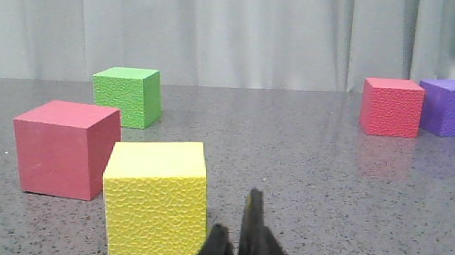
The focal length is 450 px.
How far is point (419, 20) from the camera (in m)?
0.763
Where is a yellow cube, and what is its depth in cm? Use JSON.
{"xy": [155, 200], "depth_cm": 27.0}
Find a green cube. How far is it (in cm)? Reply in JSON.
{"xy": [126, 97], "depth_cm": 53.0}
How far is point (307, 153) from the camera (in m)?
0.491
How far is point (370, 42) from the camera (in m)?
0.766
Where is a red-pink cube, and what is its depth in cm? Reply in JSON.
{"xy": [65, 149], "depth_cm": 34.9}
